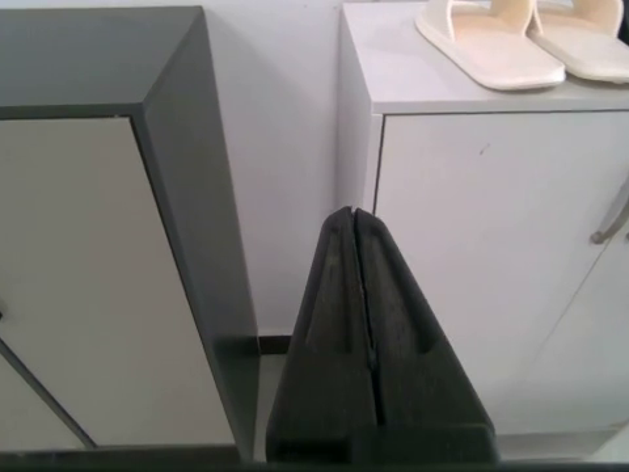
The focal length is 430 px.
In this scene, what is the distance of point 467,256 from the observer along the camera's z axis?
35.3 cm

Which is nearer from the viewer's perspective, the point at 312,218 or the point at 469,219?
the point at 469,219

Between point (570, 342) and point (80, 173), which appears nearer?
point (80, 173)

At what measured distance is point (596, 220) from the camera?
1.083 feet

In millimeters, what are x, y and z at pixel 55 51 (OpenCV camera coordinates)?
(-203, -145, 337)

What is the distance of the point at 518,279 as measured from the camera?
0.375 m

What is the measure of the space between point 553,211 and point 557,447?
20.50 inches

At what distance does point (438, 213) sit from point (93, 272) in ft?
0.936

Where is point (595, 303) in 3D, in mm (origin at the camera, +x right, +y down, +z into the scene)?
(269, 65, 402)

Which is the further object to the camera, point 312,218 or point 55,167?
point 312,218

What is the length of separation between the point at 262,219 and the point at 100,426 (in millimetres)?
339

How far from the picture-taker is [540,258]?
0.357 meters

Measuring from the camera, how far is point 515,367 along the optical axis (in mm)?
479

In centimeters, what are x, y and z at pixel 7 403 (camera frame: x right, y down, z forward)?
(-35.8, 19.5, 49.4)

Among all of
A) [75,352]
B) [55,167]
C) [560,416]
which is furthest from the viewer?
[560,416]

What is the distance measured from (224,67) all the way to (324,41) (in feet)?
0.366

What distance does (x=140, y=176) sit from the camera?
0.303m

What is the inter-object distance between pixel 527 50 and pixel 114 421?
0.587 meters

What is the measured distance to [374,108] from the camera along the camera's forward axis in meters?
0.268

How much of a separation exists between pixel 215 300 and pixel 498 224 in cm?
29.2

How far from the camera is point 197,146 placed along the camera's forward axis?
40.6 centimetres

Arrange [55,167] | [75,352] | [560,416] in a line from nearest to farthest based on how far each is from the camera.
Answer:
[55,167], [75,352], [560,416]

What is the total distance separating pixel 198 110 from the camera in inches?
16.30
